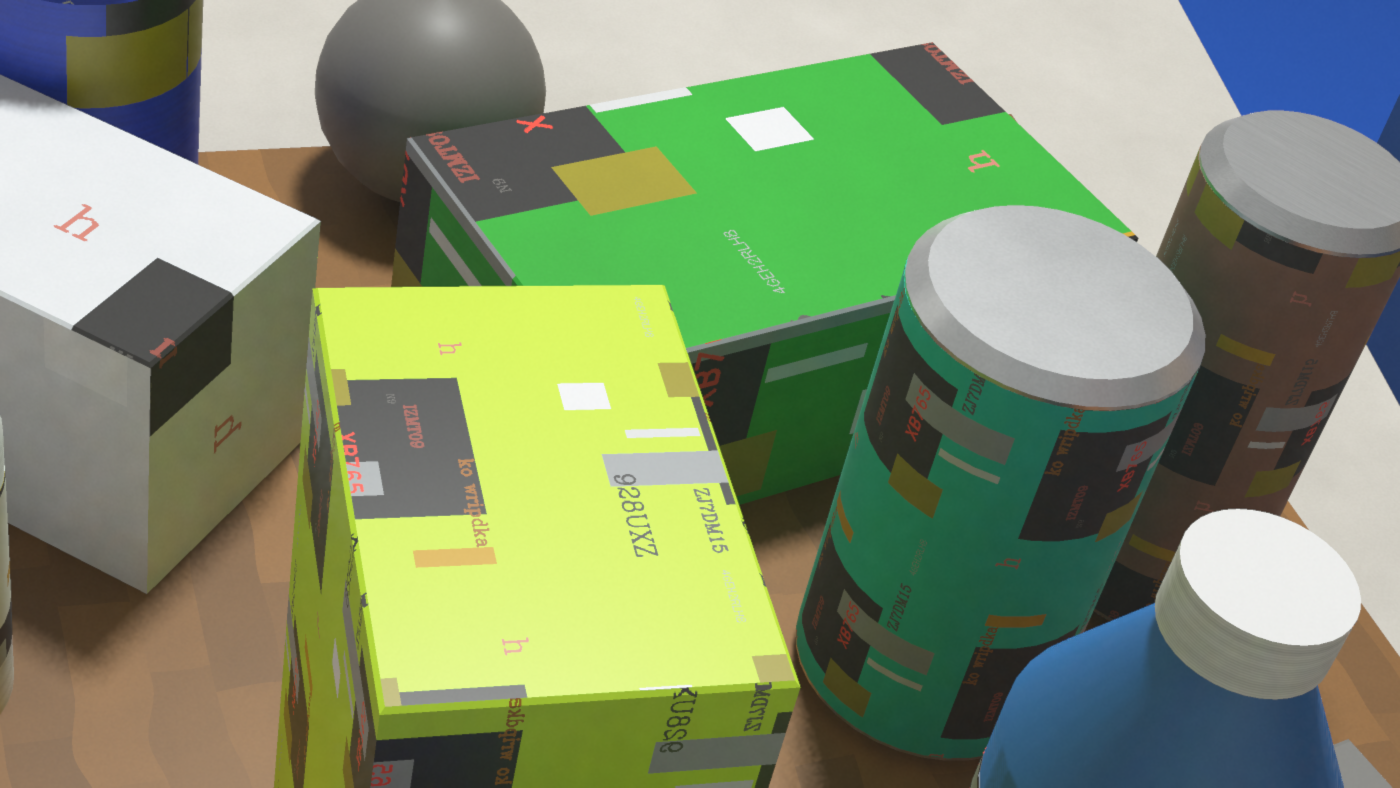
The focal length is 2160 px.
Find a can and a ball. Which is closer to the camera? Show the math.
Can: pixel (1272, 317), depth ≈ 48.7 cm
Ball: pixel (420, 79), depth ≈ 59.5 cm
Compare the depths: 48.7 < 59.5
Closer to the camera: can
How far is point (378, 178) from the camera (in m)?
0.613
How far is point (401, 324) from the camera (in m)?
0.369
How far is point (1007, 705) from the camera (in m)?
0.382
